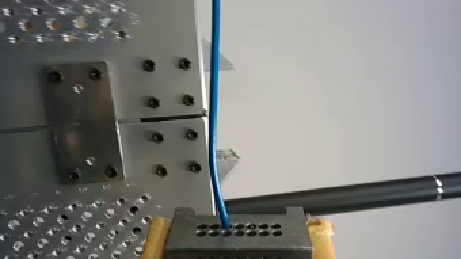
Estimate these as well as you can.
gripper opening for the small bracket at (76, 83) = 5.1 cm.
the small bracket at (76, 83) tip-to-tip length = 9.7 cm.
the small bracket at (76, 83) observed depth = 33.0 cm.
